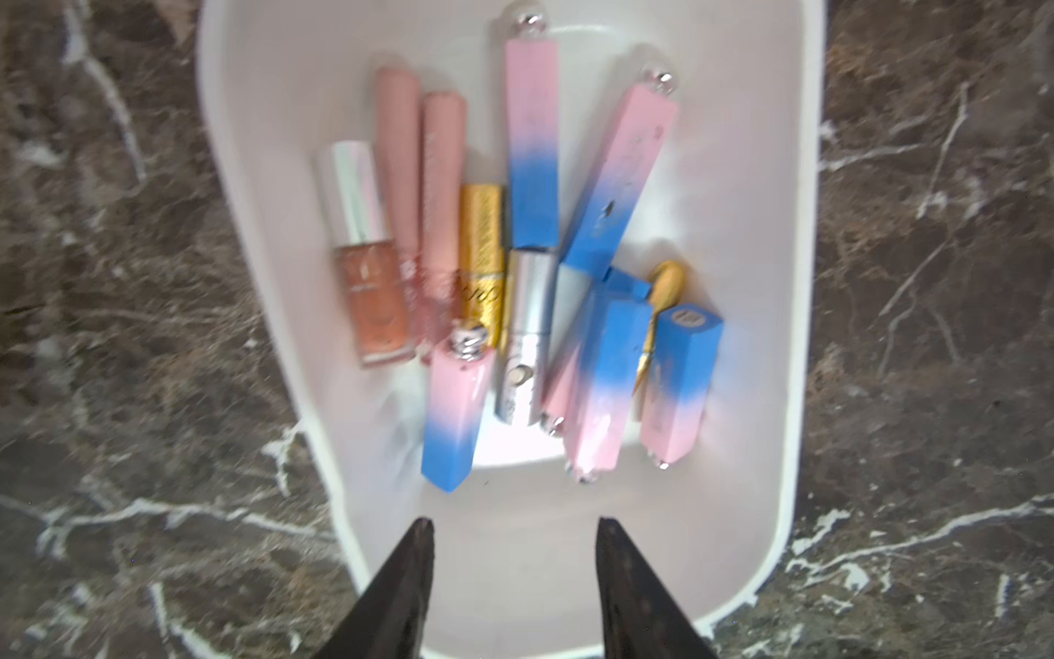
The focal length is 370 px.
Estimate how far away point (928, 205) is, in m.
0.181
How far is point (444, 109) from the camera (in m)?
0.141
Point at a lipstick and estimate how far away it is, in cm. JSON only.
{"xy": [645, 113], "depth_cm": 14.2}
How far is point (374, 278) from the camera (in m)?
0.136
